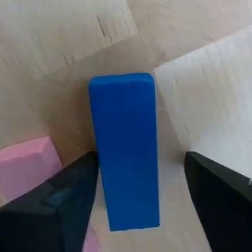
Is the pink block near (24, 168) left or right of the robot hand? left
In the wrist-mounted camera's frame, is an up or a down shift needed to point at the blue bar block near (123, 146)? up
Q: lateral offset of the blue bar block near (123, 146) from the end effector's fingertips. left by 9 millimetres
